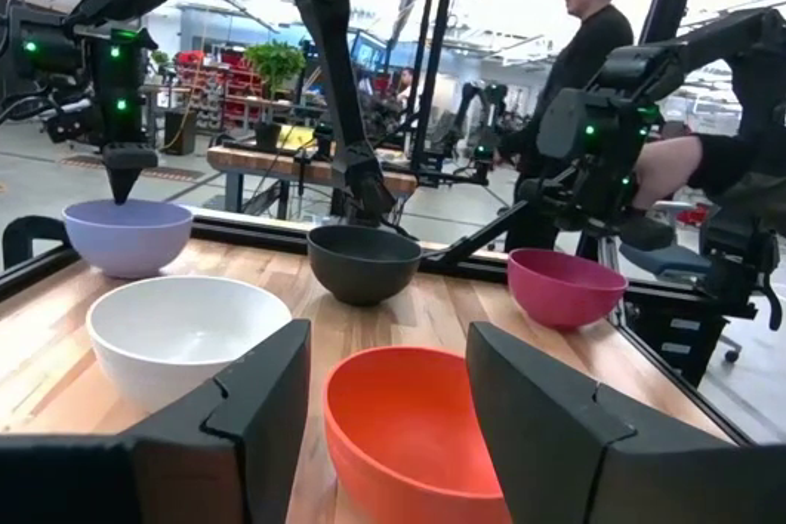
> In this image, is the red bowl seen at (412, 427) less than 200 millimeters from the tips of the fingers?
No.
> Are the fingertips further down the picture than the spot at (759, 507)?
No.
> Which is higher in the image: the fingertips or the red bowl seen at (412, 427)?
The fingertips.
